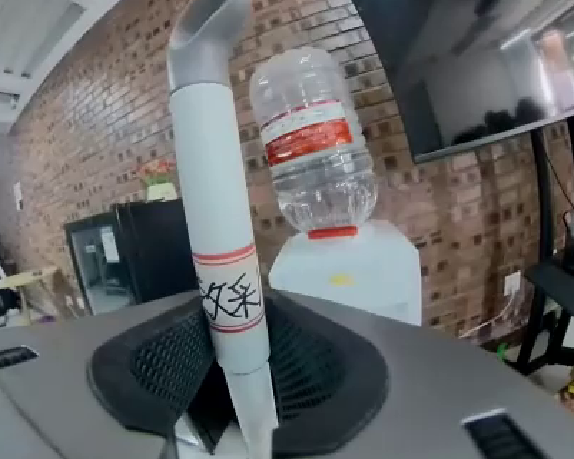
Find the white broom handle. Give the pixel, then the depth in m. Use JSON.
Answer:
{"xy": [218, 243], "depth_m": 0.075}

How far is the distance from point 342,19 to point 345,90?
0.533 meters

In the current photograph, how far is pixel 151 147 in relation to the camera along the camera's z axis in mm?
882

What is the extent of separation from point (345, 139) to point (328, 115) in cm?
6.3

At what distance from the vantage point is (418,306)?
0.442 metres

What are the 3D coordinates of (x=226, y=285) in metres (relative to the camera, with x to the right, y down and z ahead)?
(-0.022, 0.022, 0.081)

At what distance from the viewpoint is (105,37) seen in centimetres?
72.5

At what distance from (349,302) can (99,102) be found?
5.291 ft

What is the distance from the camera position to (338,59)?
66.3 centimetres

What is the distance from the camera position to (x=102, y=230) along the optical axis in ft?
1.738

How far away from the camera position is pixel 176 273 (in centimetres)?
72.5

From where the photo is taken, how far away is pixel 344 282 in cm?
44.8

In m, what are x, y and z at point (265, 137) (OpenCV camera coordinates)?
(-0.047, -0.218, 0.484)

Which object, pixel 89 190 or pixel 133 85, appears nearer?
pixel 133 85

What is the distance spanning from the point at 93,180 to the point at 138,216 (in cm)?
90.5

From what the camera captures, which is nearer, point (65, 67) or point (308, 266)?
point (308, 266)

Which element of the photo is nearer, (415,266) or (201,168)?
(201,168)

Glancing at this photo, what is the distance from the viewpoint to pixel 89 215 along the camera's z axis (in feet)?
3.581
